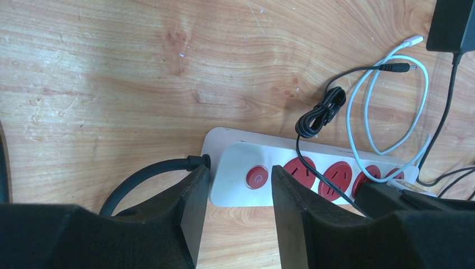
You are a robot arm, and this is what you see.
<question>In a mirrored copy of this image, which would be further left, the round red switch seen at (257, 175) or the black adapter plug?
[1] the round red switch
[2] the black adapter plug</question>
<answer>[2]</answer>
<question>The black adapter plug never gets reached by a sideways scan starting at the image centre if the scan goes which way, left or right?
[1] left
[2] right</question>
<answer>[1]</answer>
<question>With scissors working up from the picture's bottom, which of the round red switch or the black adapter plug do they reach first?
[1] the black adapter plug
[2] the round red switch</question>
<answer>[2]</answer>
